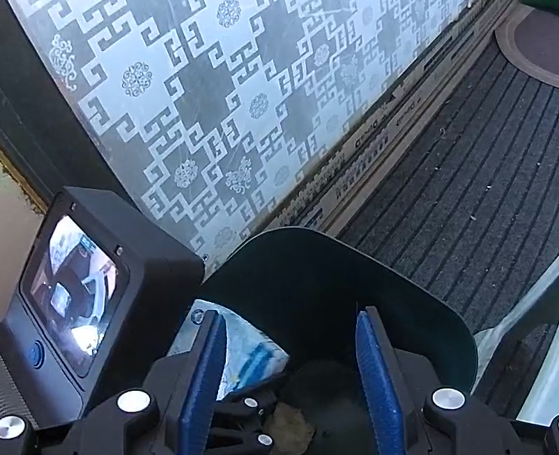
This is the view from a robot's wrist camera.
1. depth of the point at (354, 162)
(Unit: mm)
653 millimetres
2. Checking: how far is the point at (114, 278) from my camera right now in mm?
141 millimetres
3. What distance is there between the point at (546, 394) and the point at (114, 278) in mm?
185 millimetres
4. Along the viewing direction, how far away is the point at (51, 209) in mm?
176 millimetres
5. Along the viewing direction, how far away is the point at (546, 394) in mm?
153 millimetres
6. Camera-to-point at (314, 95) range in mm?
522 millimetres
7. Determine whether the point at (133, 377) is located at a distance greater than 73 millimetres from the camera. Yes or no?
Yes
